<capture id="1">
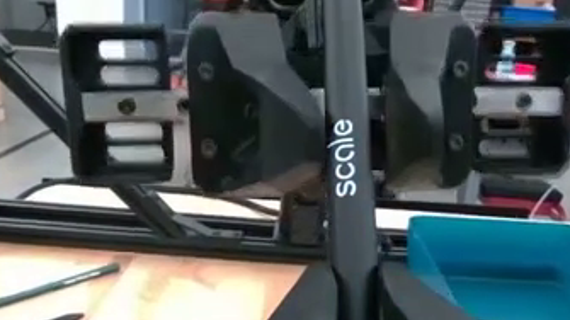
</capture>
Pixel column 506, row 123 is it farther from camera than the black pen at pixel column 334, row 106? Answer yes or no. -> yes
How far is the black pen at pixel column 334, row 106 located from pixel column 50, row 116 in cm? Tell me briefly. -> About 48.6 cm, straight-line.
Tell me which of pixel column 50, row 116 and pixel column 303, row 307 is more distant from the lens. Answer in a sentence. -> It would be pixel column 50, row 116.
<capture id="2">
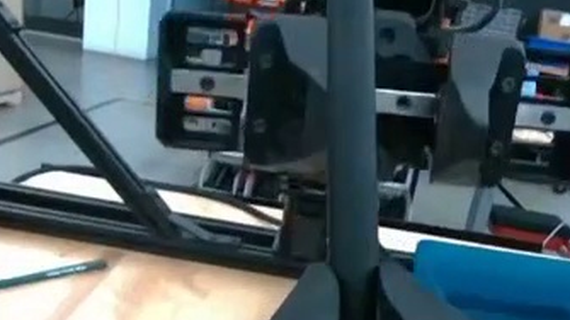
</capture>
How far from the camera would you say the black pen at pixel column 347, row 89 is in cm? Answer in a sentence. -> That's 11.0 cm.
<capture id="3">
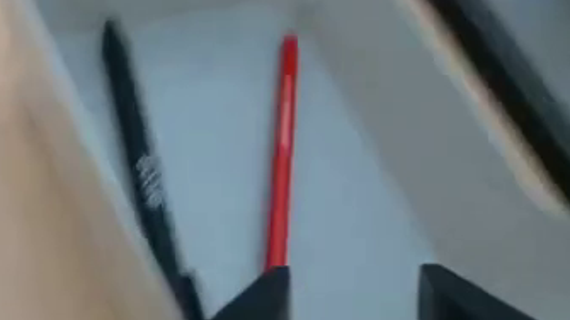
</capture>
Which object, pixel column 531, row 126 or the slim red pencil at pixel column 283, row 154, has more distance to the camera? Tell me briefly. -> Pixel column 531, row 126, I'd say.
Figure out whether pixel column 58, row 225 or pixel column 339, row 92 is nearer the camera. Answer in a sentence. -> The closer one is pixel column 58, row 225.
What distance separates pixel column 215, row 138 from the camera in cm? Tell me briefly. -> 21.4 cm.
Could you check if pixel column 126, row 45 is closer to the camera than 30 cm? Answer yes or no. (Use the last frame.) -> yes
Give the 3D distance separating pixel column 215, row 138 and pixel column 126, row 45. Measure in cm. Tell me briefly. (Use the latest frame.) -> Roughly 4.8 cm.
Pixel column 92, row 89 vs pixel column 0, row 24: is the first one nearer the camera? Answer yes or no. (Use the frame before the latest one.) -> no
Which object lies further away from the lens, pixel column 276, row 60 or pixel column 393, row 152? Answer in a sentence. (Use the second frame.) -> Pixel column 393, row 152, it's more distant.
